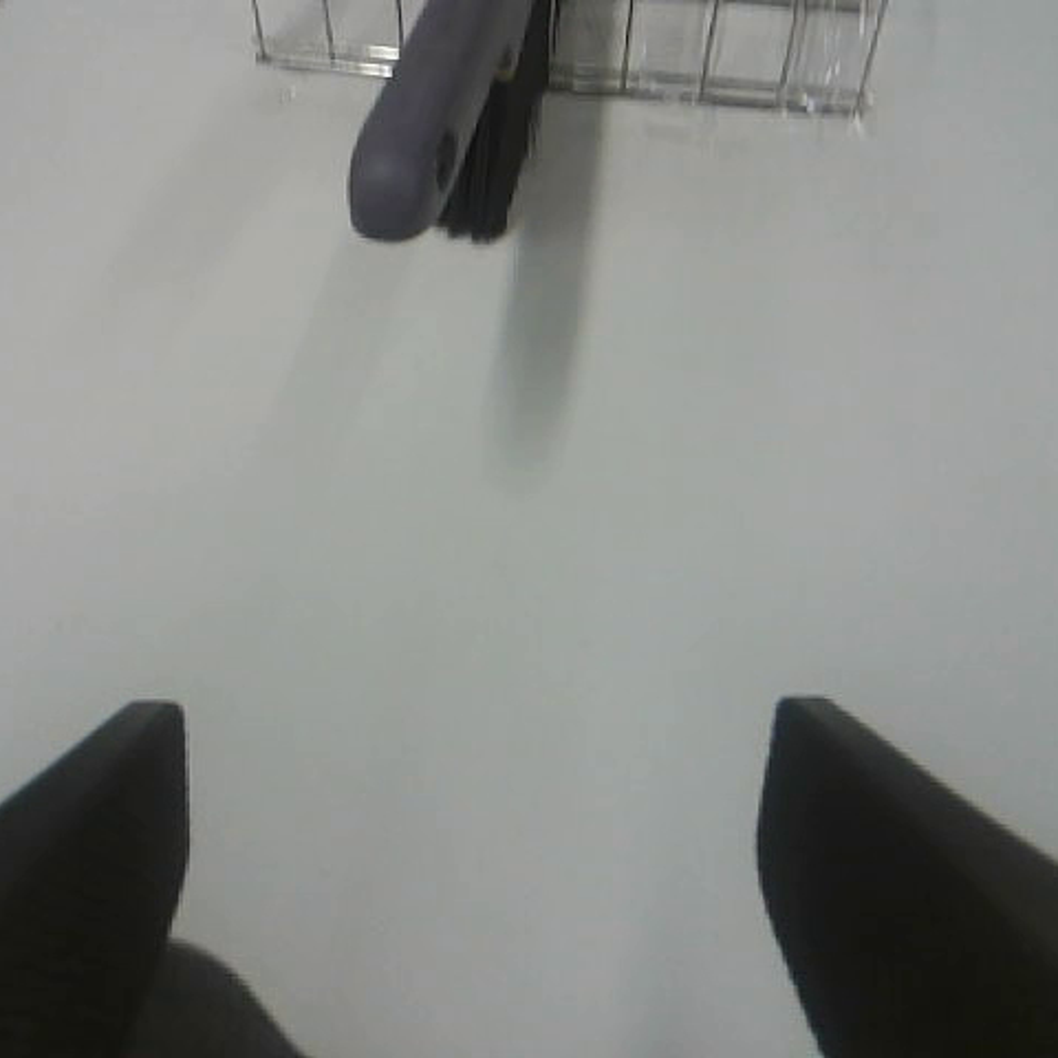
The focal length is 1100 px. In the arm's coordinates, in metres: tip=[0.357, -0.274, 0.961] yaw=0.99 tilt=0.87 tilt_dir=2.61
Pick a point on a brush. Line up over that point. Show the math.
Brush: at (428, 113)
Going straight down, the gripper lands at: (497, 981)
Error right in the image ≈ -0.014 m
Error up in the image ≈ 0.218 m
Image right, in the arm's axes = (cos(yaw), sin(yaw)) = (cos(0.99), sin(0.99)) = (0.549, 0.836)
Image up, in the arm's axes = (-sin(yaw), cos(yaw)) = (-0.836, 0.549)
Move = error right × image right + error up × image up = -0.014 × (0.549, 0.836) + 0.218 × (-0.836, 0.549) = (-0.190, 0.108) m
New position = tip + move = (0.357, -0.274) + (-0.190, 0.108) = (0.167, -0.166) m
Length of the move = √((-0.190)² + 0.108²) = 0.219 m
Lined up before the move (within 0.02 m)? 0.219 ≥ 0.02, so no
